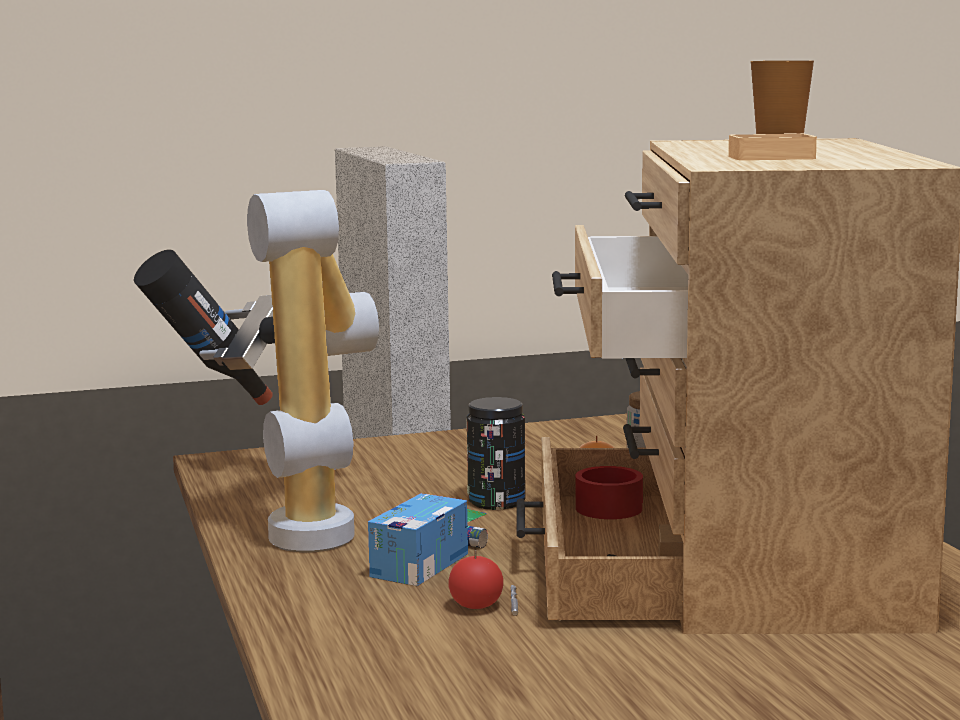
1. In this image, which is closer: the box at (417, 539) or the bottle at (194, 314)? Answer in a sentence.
Out of the box at (417, 539) and the bottle at (194, 314), closest to the camera is the box.
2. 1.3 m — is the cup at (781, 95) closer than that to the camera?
Nope.
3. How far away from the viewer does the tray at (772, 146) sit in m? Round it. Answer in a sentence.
The distance between the lens and the tray at (772, 146) is 1.6 m.
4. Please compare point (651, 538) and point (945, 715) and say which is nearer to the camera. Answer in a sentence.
Between point (945, 715) and point (651, 538), the nearer to the camera turns out to be point (945, 715).
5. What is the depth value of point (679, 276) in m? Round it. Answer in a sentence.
Relative to the camera, point (679, 276) sits at a depth of 2.0 m.
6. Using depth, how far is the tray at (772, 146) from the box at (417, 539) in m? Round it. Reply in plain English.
Straight-line distance, the tray at (772, 146) to the box at (417, 539): 0.6 m.
